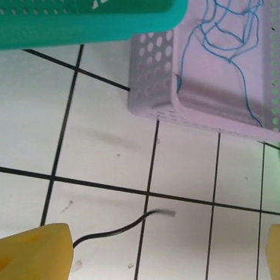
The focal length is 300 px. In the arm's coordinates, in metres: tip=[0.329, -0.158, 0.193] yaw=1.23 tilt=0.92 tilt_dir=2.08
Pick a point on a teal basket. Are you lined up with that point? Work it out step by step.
Teal basket: at (38, 20)
Going straight down, the gripper lands at: (13, 204)
Error right in the image ~ -0.023 m (as if seen from straight overhead; perspective puts the point's pixel right of the landing spot)
Error up in the image ~ 0.099 m
Image right, in the arm's axes = (cos(yaw), sin(yaw)) = (cos(1.23), sin(1.23)) = (0.334, 0.942)
Image up, in the arm's axes = (-sin(yaw), cos(yaw)) = (-0.942, 0.334)
Move = error right * image right + error up * image up = -0.023 * (0.334, 0.942) + 0.099 * (-0.942, 0.334) = (-0.101, 0.011) m
Goal = tip + move = (0.329, -0.158) + (-0.101, 0.011) = (0.228, -0.147) m
Distance to move = sqrt((-0.101)**2 + 0.011**2) = 0.102 m
Lined up (within 0.02 m)? 0.102 >= 0.02, so no
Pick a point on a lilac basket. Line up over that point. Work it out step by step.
Lilac basket: at (152, 73)
Going straight down, the gripper lands at: (13, 204)
Error right in the image ~ 0.094 m
Error up in the image ~ 0.113 m
Image right, in the arm's axes = (cos(yaw), sin(yaw)) = (cos(1.23), sin(1.23)) = (0.334, 0.942)
Image up, in the arm's axes = (-sin(yaw), cos(yaw)) = (-0.942, 0.334)
Move = error right * image right + error up * image up = 0.094 * (0.334, 0.942) + 0.113 * (-0.942, 0.334) = (-0.075, 0.126) m
Goal = tip + move = (0.329, -0.158) + (-0.075, 0.126) = (0.254, -0.032) m
Distance to move = sqrt((-0.075)**2 + 0.126**2) = 0.147 m
Already lined up (within 0.02 m)? 0.147 >= 0.02, so no
